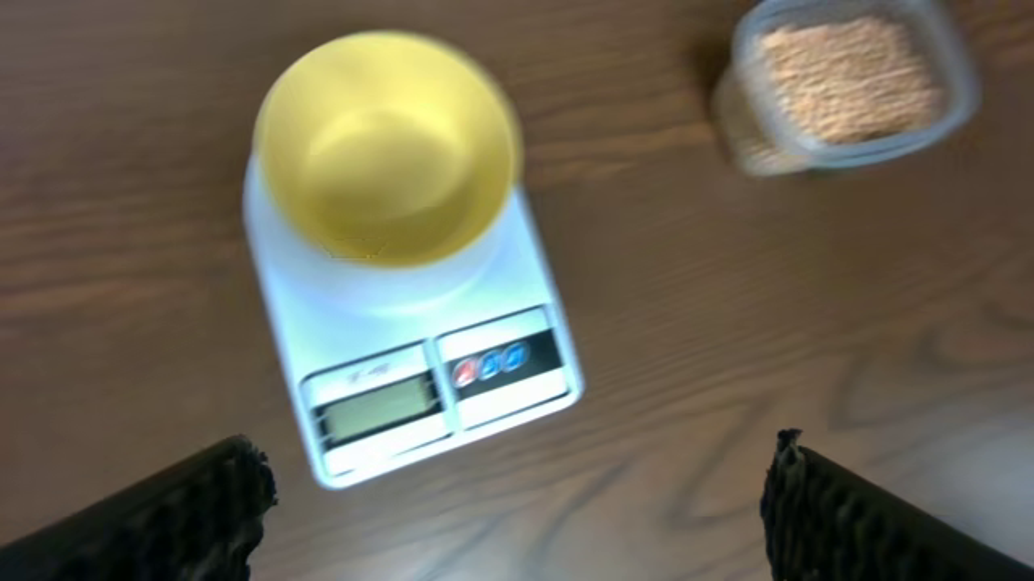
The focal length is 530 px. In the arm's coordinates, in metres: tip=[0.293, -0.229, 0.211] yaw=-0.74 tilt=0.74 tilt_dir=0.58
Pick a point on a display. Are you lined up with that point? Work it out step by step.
Display: pixel (393, 404)
Where the gripper would land, going straight down: (435, 442)
Error right in the image ≈ -0.023 m
Error up in the image ≈ 0.019 m
Image right, in the arm's axes = (cos(yaw), sin(yaw)) = (cos(-0.74), sin(-0.74)) = (0.738, -0.674)
Image up, in the arm's axes = (-sin(yaw), cos(yaw)) = (0.674, 0.738)
Move = error right × image right + error up × image up = -0.023 × (0.738, -0.674) + 0.019 × (0.674, 0.738) = (-0.004, 0.030) m
Target = tip + move = (0.293, -0.229) + (-0.004, 0.030) = (0.289, -0.199) m
Length of the move = √((-0.004)² + 0.030²) = 0.030 m
Lined up (within 0.02 m)? 0.030 ≥ 0.02, so no
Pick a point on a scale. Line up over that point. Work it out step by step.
Scale: pixel (428, 362)
Where the gripper would land, going straight down: (435, 442)
Error right in the image ≈ -0.006 m
Error up in the image ≈ 0.042 m
Image right, in the arm's axes = (cos(yaw), sin(yaw)) = (cos(-0.74), sin(-0.74)) = (0.738, -0.674)
Image up, in the arm's axes = (-sin(yaw), cos(yaw)) = (0.674, 0.738)
Move = error right × image right + error up × image up = -0.006 × (0.738, -0.674) + 0.042 × (0.674, 0.738) = (0.024, 0.035) m
Target = tip + move = (0.293, -0.229) + (0.024, 0.035) = (0.317, -0.194) m
Length of the move = √(0.024² + 0.035²) = 0.042 m
Already lined up (within 0.02 m)? 0.042 ≥ 0.02, so no
